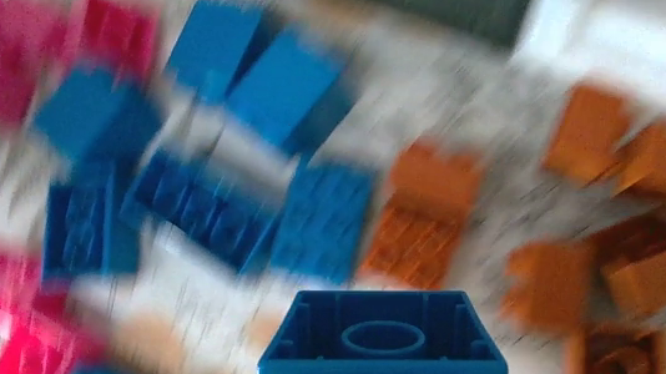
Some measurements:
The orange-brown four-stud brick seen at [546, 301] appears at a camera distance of 6.5 inches.
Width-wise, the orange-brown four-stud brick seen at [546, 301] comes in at 0.9 inches.
